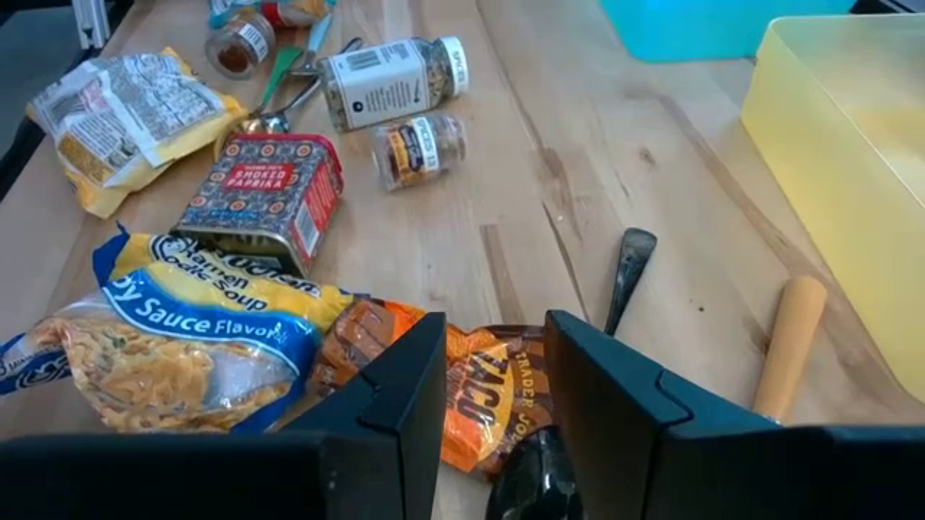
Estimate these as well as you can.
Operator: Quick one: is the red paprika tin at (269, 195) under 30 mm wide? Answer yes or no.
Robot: no
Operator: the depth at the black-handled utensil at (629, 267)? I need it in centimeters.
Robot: About 26.4 cm from the camera.
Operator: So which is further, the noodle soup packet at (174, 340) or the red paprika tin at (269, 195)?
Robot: The red paprika tin is farther.
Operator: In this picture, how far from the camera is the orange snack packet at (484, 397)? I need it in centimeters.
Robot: About 21.2 cm from the camera.
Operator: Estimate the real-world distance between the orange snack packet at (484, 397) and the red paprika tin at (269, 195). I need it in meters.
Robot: 0.154 m
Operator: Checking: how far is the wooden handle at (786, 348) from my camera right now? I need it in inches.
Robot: Maybe 8.8 in.
